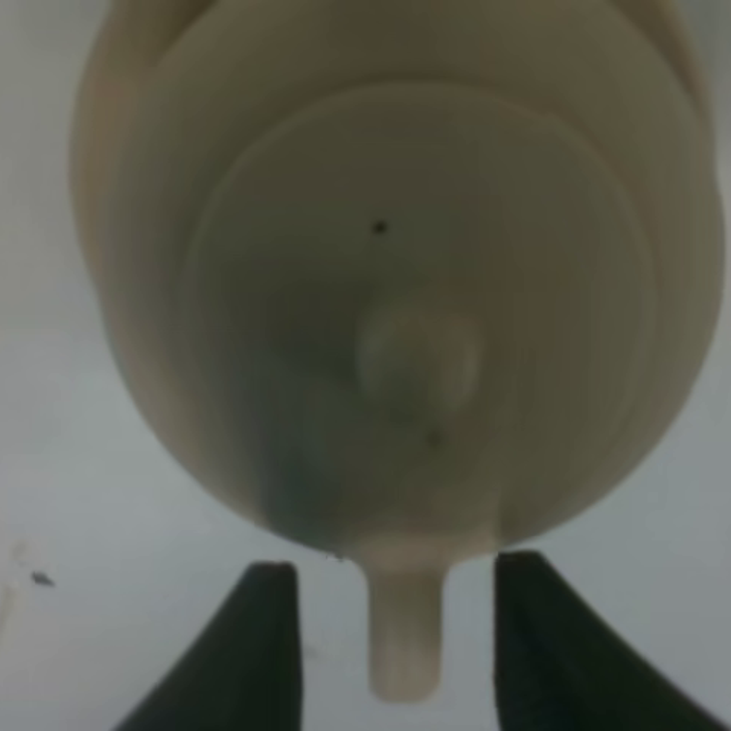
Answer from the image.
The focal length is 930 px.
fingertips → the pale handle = 0.007m
